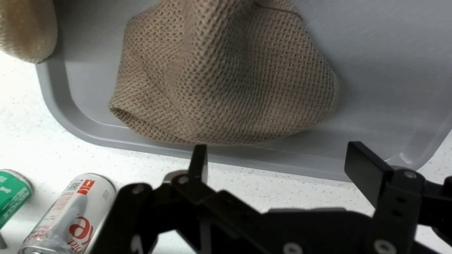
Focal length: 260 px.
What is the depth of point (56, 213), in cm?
27.8
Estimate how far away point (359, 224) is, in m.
0.09
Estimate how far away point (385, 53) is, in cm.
24.1
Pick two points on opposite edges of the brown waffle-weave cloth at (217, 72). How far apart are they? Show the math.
Physical span ≈ 19.3 cm
Edge pixels: (118, 72), (333, 72)
Span in the image = 333 − 118 = 215 px
